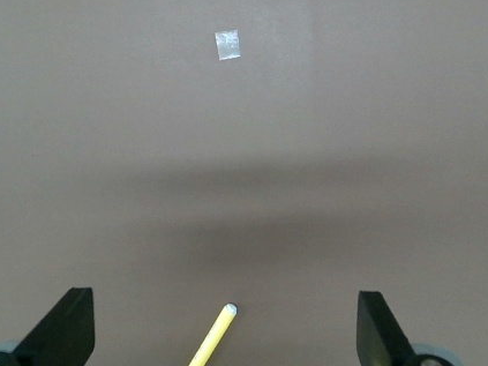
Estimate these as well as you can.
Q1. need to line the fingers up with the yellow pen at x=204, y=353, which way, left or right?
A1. left

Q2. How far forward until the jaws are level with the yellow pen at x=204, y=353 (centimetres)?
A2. 33.2 cm

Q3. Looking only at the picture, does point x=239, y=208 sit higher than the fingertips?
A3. yes

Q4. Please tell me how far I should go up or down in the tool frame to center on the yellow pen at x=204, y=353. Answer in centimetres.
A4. down 22.6 cm

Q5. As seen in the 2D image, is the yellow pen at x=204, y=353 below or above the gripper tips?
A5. below

